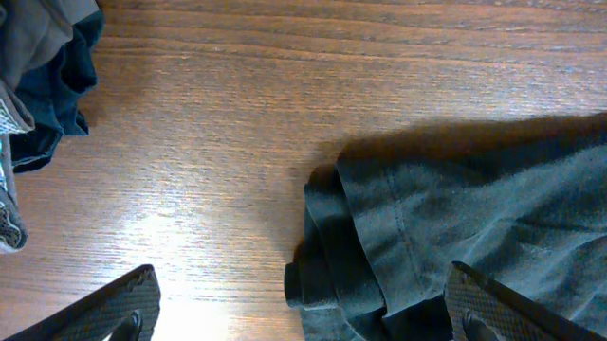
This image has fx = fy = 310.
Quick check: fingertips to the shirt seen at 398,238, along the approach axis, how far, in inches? 2.1
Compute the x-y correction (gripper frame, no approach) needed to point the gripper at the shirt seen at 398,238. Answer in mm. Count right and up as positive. (48, -25)
